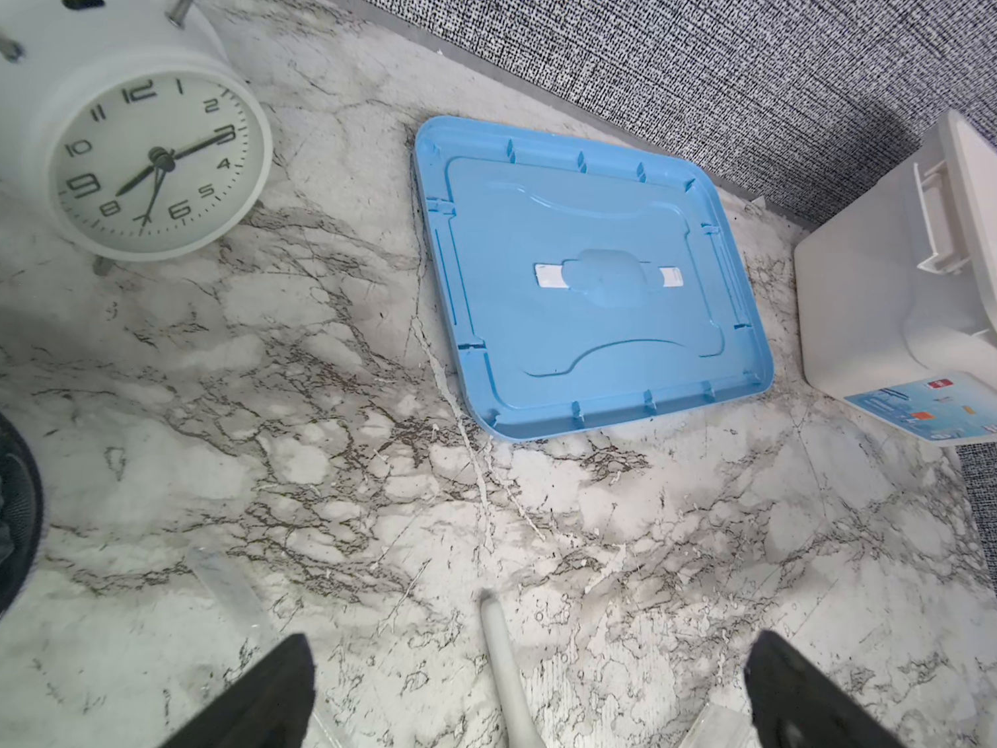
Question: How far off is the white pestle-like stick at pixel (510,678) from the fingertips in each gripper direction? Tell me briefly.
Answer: 0.8 cm to the left, 16.7 cm down and 10.7 cm forward in the hand's frame.

